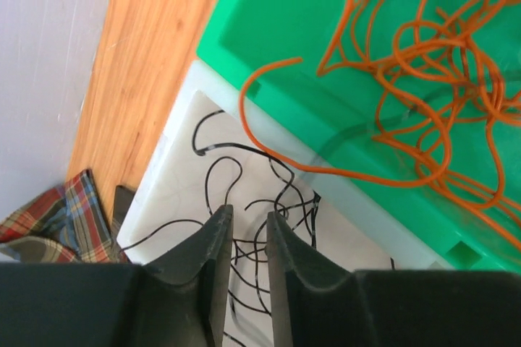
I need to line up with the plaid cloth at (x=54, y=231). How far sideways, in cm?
23.0 centimetres left
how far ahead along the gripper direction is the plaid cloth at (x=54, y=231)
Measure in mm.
97 millimetres
